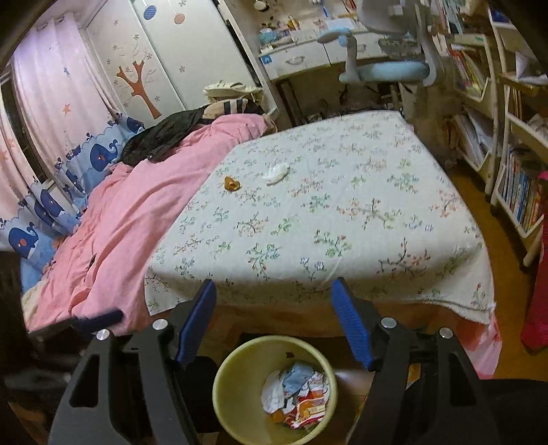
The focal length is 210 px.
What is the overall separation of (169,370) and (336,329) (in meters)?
0.339

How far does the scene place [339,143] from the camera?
0.398 m

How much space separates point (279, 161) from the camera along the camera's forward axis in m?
0.438

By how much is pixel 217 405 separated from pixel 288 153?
1.745 ft

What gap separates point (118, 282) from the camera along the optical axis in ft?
0.991

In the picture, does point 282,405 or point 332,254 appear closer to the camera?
point 332,254

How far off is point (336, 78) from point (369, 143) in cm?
152.8

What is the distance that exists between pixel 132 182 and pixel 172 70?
109.7 cm

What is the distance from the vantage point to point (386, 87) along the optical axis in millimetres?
1233

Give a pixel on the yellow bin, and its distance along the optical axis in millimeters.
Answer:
(236, 407), 306 millimeters

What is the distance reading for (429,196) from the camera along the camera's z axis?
0.199 meters

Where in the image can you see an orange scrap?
(232,183)

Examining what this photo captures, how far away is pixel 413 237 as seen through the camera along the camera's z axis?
0.571 feet

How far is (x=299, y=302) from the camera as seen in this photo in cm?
24.1

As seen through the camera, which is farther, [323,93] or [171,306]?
[323,93]

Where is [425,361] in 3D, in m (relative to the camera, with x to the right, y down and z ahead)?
(0.062, 0.053, 0.056)

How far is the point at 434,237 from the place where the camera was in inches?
6.38

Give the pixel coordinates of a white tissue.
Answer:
(276, 172)

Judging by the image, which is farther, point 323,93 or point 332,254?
point 323,93

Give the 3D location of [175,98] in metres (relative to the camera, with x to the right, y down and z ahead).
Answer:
(-0.747, -1.000, 1.240)
